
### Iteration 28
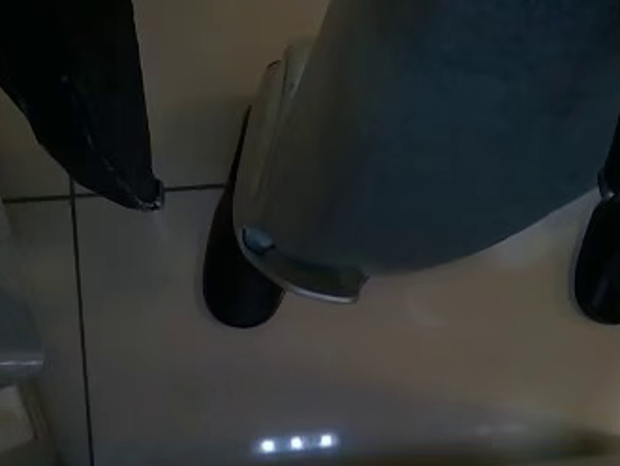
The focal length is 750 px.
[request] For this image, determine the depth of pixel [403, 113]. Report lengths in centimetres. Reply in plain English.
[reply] Maybe 15.1 centimetres.
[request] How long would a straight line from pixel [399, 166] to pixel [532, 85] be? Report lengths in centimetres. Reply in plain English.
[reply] Just about 4.5 centimetres.

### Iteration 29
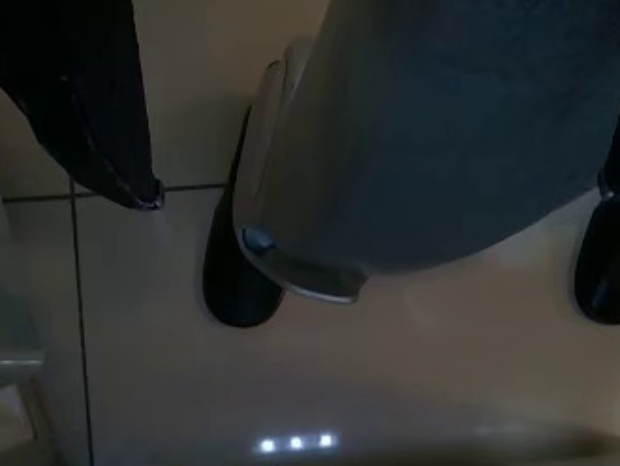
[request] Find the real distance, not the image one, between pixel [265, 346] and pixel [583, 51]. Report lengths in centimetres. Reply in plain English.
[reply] My estimate is 49.5 centimetres.

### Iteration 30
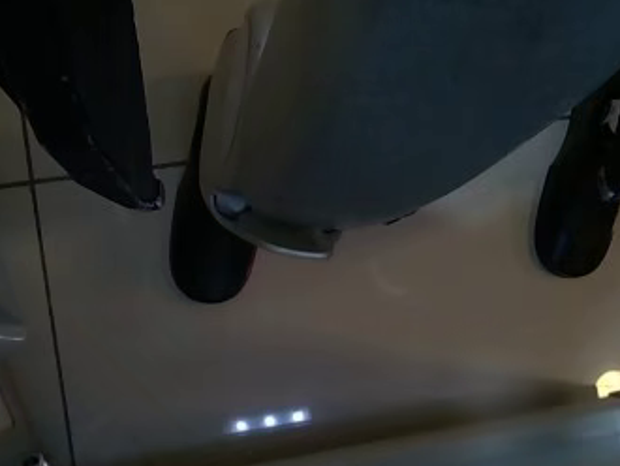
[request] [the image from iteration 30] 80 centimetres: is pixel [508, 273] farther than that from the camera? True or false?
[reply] false
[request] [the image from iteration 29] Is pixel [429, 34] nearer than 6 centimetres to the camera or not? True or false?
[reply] false
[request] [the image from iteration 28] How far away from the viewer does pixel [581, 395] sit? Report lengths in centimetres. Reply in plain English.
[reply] About 63.4 centimetres from the camera.
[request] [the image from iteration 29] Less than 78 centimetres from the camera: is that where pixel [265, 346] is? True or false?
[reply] true
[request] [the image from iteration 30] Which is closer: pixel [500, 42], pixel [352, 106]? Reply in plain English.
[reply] Pixel [500, 42] is the nearer one.
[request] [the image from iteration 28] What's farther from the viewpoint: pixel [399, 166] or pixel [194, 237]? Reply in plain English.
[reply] Pixel [194, 237] is the more distant one.
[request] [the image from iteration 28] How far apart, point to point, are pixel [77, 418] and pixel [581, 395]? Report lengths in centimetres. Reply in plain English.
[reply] ~41.9 centimetres
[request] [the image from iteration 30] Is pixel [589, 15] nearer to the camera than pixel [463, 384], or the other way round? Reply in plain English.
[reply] Pixel [589, 15] is closer to the camera.
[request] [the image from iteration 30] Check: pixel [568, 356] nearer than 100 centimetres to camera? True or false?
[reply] true
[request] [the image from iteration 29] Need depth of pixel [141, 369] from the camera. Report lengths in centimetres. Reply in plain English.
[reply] Its depth is about 57.5 centimetres.
